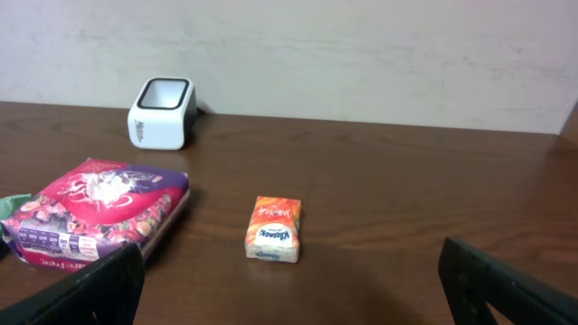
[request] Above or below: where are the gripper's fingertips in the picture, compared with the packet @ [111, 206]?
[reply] In the picture, the gripper's fingertips are below the packet @ [111, 206].
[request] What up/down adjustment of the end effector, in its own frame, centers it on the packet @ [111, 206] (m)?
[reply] Shift 0.082 m down.
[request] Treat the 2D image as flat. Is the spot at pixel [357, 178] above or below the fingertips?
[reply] In the 2D image, the spot at pixel [357, 178] is above the fingertips.
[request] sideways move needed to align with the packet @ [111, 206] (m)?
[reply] That's 0.167 m left.
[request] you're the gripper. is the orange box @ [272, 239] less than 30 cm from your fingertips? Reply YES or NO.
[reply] YES.
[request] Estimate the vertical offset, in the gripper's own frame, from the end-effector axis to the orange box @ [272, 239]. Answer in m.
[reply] Shift 0.118 m down.
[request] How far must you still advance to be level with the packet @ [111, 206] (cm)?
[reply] 16.0 cm along the approach axis.
